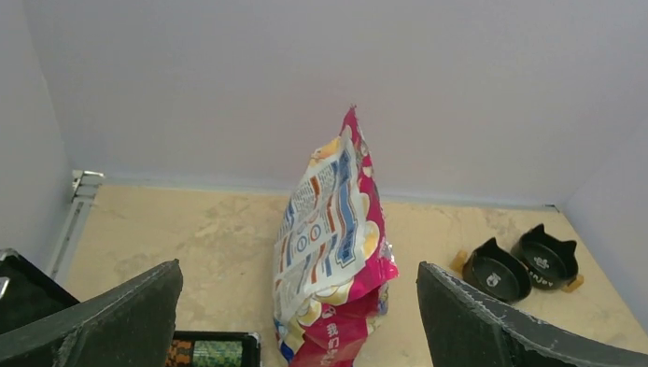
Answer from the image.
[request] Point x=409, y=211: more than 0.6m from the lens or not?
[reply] yes
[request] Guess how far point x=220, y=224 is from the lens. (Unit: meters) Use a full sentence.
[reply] Point x=220, y=224 appears at a camera distance of 0.779m.
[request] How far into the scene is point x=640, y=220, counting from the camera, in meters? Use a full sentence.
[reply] Point x=640, y=220 has a depth from the camera of 0.867m.
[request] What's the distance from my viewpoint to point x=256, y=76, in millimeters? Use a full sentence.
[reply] Along the camera's viewing axis, point x=256, y=76 is 711mm out.
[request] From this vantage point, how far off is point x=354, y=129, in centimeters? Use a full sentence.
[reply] Point x=354, y=129 is at a depth of 61.9cm.
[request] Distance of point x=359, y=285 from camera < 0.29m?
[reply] no
